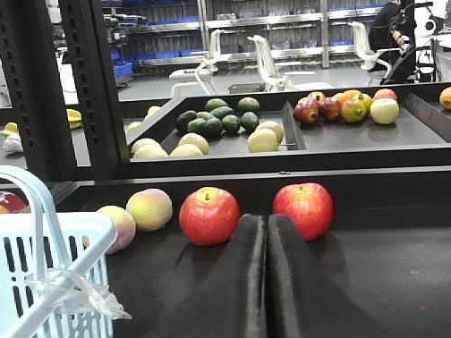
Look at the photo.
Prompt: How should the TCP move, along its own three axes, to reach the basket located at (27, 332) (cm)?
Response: 17.8 left; 18.9 down; 16.5 forward

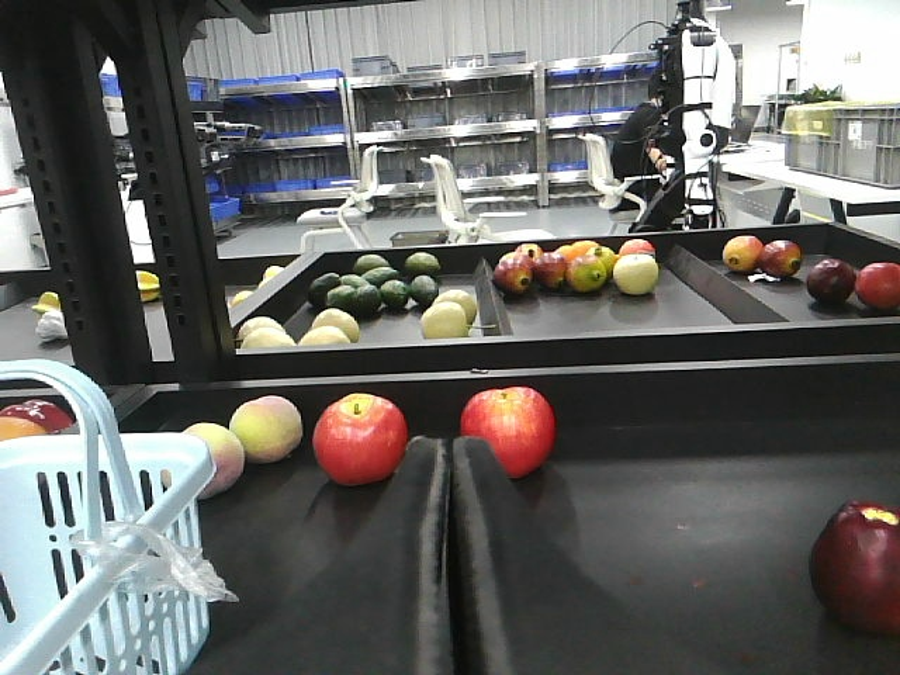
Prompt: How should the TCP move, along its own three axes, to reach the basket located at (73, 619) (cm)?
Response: 17.8 left; 18.7 down; 16.5 forward

